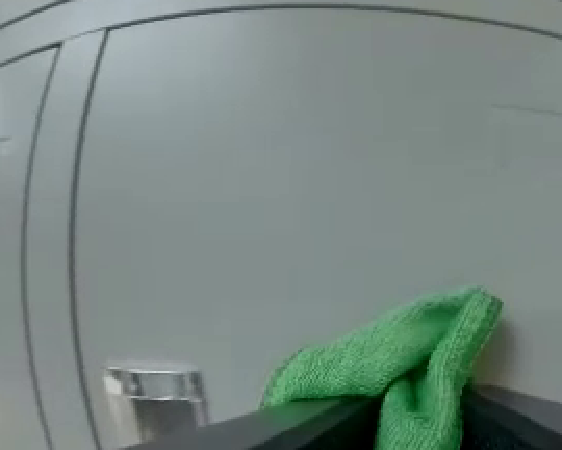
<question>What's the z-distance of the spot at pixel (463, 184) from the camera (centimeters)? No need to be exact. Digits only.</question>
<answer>10</answer>
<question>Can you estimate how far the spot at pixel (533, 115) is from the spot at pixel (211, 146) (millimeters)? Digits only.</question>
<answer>134</answer>
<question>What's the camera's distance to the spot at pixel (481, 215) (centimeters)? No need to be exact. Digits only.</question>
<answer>10</answer>
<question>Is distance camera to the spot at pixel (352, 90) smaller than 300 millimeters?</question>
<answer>Yep</answer>
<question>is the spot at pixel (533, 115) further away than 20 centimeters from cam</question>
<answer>Nope</answer>
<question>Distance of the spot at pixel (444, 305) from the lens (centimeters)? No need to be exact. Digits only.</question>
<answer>9</answer>
